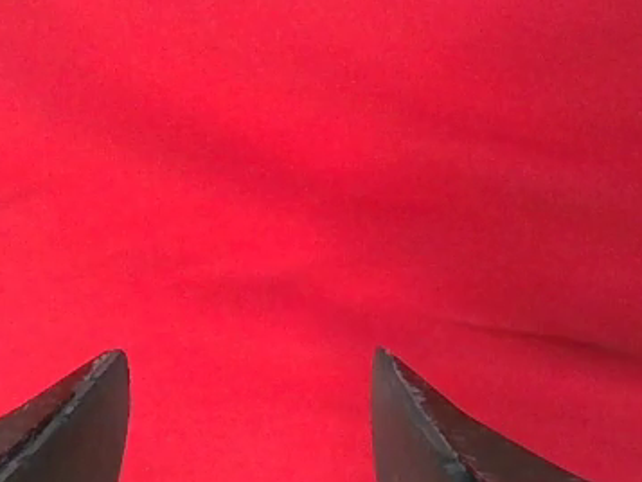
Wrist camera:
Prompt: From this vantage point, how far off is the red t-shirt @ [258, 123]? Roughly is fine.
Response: 23 cm.

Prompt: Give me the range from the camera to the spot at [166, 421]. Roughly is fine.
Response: 26 cm.

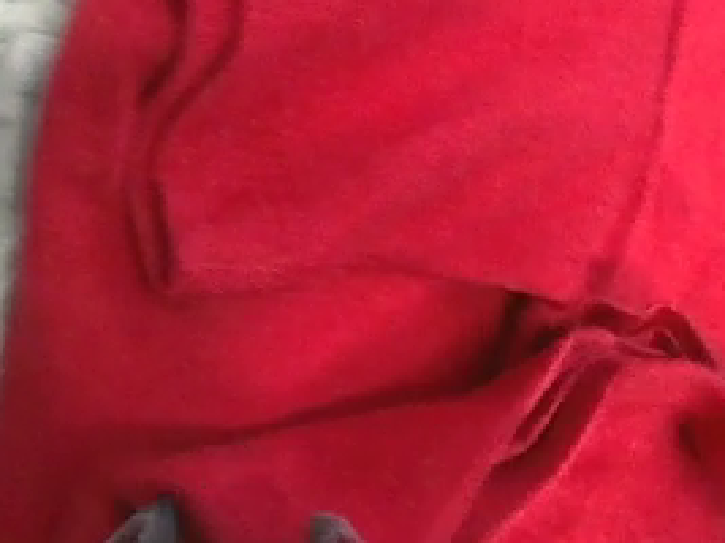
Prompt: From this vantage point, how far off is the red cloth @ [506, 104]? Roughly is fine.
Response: 21 cm.

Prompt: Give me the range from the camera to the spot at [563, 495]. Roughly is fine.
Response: 23 cm.

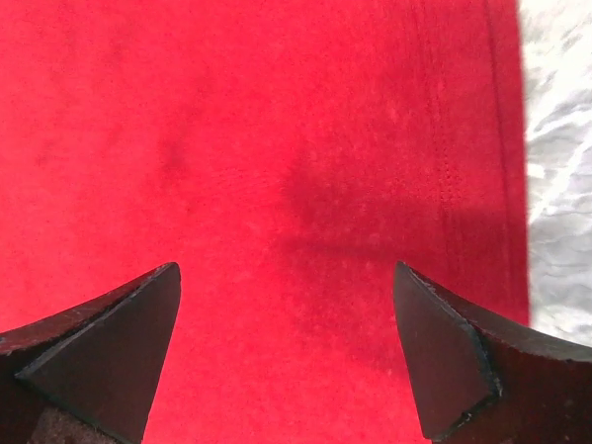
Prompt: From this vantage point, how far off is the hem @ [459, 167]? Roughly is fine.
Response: 16 cm.

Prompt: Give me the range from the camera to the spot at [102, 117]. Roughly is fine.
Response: 21 cm.

